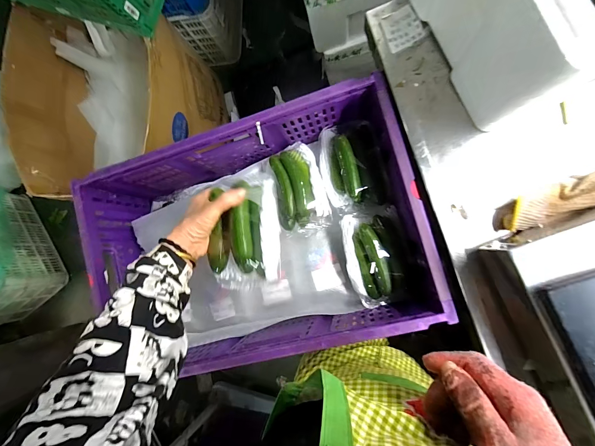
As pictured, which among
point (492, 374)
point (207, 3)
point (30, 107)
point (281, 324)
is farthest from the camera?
point (207, 3)

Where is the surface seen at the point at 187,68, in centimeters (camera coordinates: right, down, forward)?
(-37.2, -52.0, 97.9)

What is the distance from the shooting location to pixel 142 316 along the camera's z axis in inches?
13.42

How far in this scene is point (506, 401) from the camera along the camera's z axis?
0.22 metres

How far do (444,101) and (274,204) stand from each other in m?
0.29

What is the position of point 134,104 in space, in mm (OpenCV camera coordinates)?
(-679, -494, 1214)

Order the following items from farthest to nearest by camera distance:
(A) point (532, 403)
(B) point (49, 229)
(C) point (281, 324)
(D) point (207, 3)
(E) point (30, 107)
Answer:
(B) point (49, 229) > (D) point (207, 3) > (E) point (30, 107) > (C) point (281, 324) > (A) point (532, 403)

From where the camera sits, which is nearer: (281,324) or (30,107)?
(281,324)

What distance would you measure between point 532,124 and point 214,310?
64.5cm

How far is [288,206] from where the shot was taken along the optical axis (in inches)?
22.07

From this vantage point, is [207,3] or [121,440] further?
[207,3]

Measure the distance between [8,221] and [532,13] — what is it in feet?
6.34

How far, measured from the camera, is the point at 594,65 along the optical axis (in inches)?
15.23

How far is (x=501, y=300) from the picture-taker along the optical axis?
0.39 meters

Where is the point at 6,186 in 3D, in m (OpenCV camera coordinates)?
(-1.474, -0.187, 1.476)

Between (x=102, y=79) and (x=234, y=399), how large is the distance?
1330 millimetres

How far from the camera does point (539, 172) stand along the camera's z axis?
0.41m

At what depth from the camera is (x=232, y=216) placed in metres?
0.43

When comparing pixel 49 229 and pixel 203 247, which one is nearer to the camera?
pixel 203 247

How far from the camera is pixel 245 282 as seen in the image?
0.46m

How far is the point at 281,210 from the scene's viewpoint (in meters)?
0.57

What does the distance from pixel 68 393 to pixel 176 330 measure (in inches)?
4.86

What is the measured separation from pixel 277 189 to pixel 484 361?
0.42 meters
